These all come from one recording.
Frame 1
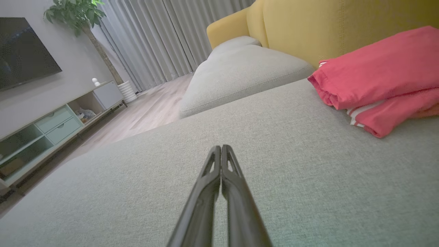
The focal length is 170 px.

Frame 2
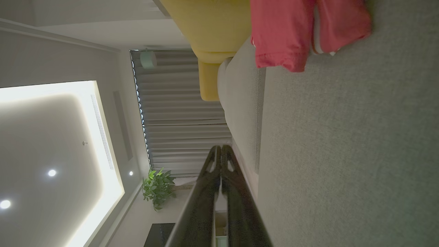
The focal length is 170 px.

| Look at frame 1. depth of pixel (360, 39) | 45.3cm |
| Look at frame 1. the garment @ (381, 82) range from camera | 19.1cm |
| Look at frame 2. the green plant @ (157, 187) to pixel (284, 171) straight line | 350.9cm |
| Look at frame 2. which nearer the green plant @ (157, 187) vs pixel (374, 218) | pixel (374, 218) |
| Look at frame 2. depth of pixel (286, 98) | 23.8cm |
